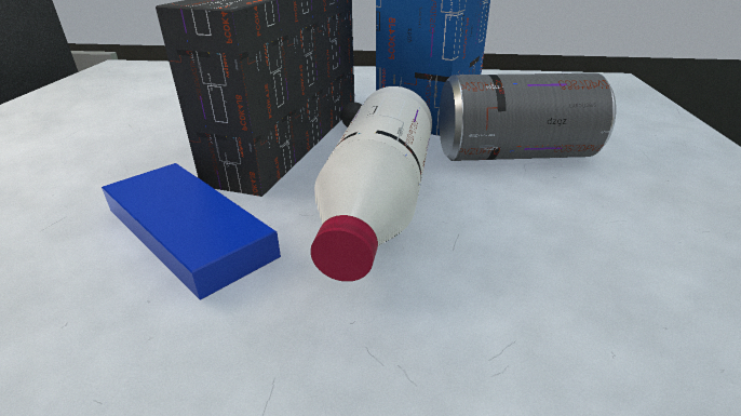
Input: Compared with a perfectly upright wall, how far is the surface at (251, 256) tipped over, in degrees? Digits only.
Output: 0
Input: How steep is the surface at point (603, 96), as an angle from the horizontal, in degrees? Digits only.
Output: 45
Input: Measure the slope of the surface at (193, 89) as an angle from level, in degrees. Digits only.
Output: 90
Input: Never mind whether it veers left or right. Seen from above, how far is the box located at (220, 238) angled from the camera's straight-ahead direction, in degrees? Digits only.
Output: 45
